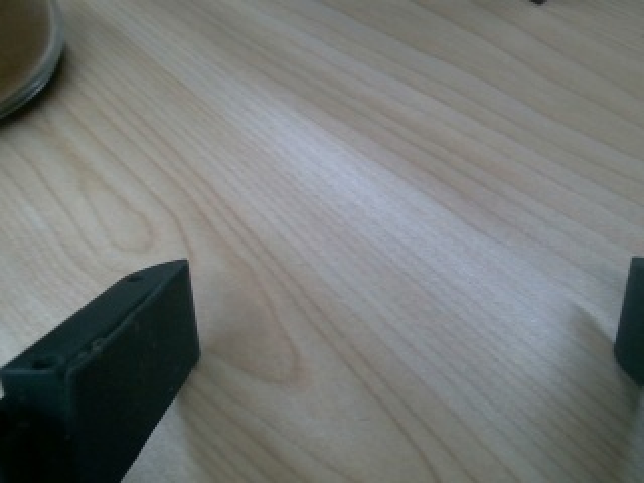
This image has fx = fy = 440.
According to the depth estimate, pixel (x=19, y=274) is 0.138 m from the camera.
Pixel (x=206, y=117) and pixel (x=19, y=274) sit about 0.077 m from each other.
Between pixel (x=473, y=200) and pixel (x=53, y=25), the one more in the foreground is pixel (x=473, y=200).
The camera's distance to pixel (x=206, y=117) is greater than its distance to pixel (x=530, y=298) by 0.042 m.
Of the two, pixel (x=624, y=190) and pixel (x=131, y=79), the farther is pixel (x=131, y=79).
